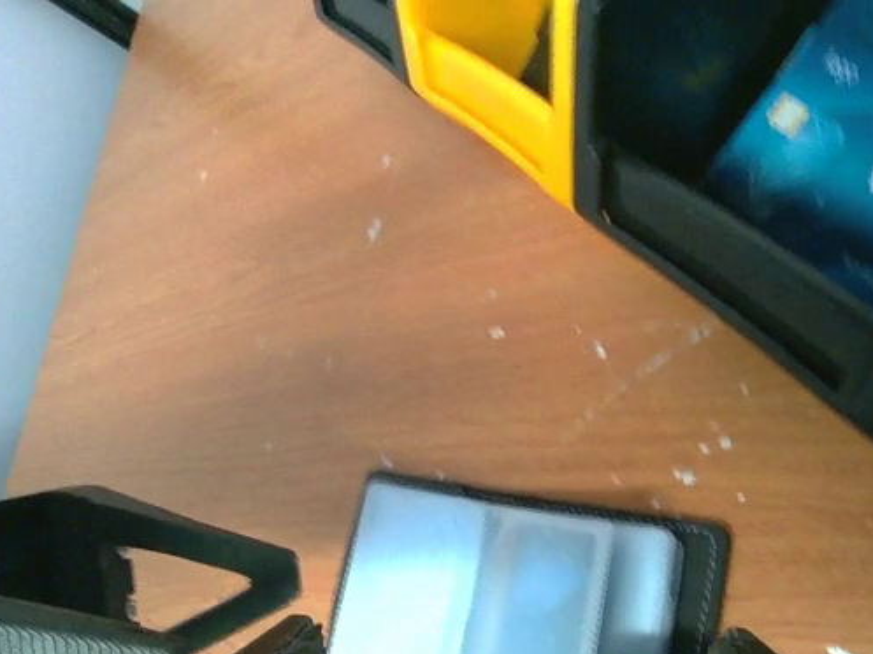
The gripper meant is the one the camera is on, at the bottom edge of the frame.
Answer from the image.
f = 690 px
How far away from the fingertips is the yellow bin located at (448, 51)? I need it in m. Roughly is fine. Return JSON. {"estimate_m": 0.24}
